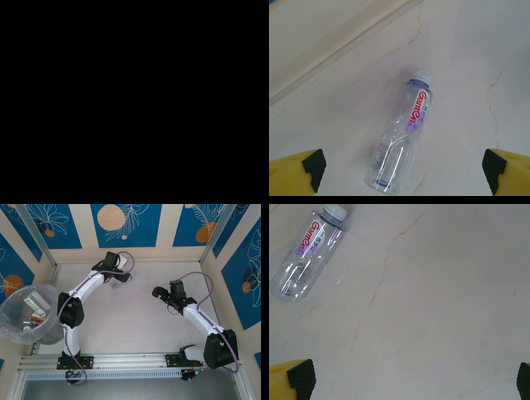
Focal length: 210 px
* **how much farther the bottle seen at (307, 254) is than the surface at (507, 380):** 142 millimetres.
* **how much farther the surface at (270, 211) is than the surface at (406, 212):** 257 millimetres.
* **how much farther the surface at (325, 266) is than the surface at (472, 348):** 162 millimetres.
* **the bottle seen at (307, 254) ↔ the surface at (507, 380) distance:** 317 millimetres.
